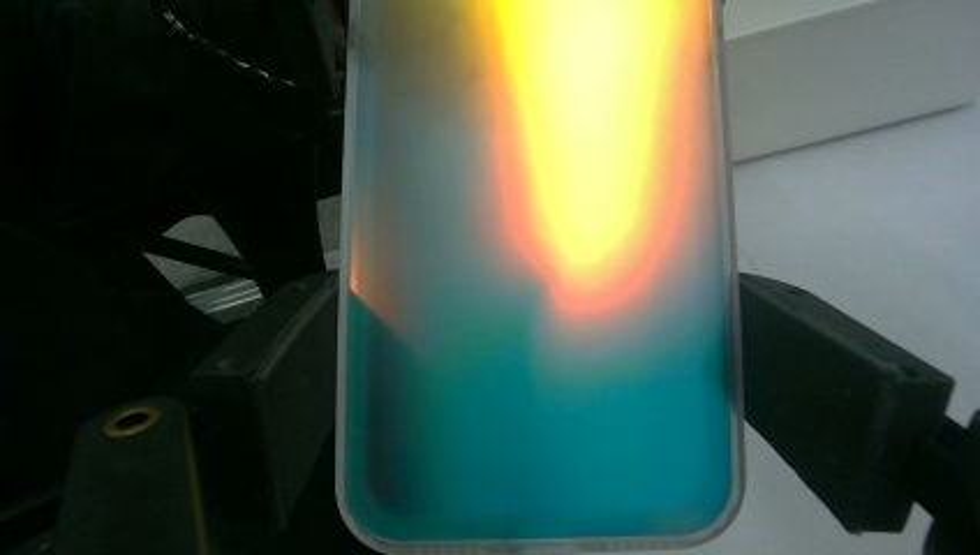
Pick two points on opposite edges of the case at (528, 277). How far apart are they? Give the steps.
Physical size ≈ 6.5 cm
Edges: (340, 277), (738, 277)
Size in pixels = 738 − 340 = 398 px
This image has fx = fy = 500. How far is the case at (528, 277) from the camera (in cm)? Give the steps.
Depth = focal length × physical size / size in pixels = 500 × 6.5 / 398 = 8.2 cm
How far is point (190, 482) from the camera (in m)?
0.049
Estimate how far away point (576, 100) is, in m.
0.085
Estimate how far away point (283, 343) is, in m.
0.066
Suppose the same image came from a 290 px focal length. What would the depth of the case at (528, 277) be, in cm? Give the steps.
Depth = focal length × physical size / size in pixels = 290 × 6.5 / 398 = 4.7 cm
